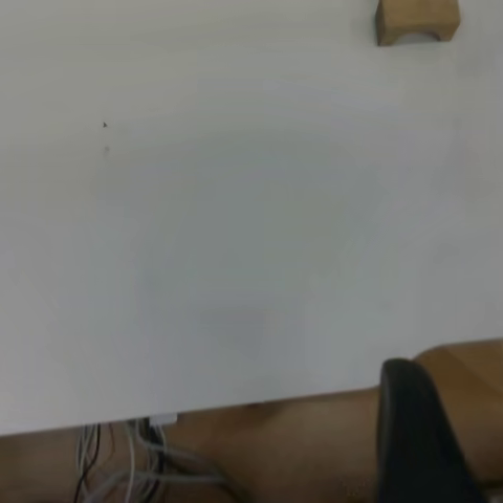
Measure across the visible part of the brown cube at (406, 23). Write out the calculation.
True size ≈ 6.4 cm
Opposite edges: (376, 23), (459, 23)
Apparent size = 459 - 376 = 83 px
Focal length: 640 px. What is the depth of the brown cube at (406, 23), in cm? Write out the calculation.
Depth = focal length × true size / apparent size = 640 × 6.4 / 83 = 49.3 cm
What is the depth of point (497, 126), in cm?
51.6
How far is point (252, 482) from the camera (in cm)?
116.4
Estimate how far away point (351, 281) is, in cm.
48.8
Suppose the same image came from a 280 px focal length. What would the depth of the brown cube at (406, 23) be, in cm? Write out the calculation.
Depth = focal length × true size / apparent size = 280 × 6.4 / 83 = 21.6 cm
